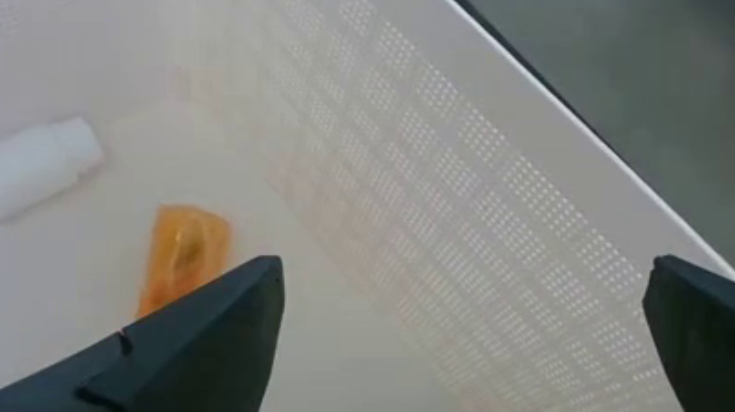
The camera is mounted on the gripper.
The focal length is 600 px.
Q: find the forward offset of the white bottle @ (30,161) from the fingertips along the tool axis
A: About 21.9 cm along the axis.
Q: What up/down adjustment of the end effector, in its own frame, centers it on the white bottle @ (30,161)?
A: The up/down move of the end effector in its own frame that lines it up with the white bottle @ (30,161) is 4.7 cm down.
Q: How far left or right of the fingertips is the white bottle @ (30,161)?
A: Around 23.2 cm to the left.
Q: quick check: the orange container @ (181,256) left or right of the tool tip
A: The orange container @ (181,256)? left.
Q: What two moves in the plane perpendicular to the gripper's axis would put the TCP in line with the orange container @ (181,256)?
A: Move 14.5 cm to the left and 9.5 cm down.
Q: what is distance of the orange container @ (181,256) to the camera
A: 32.8 cm or so.
